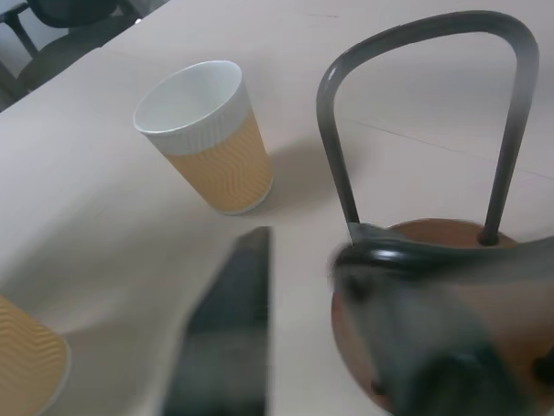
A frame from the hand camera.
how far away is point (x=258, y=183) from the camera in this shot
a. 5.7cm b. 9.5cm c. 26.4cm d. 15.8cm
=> c
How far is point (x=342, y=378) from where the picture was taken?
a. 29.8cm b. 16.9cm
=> b
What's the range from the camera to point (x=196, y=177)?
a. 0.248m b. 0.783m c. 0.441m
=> a
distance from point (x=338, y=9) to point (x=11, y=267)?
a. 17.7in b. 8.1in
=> a
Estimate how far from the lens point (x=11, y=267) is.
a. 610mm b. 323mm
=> b
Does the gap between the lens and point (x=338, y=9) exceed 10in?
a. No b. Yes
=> b
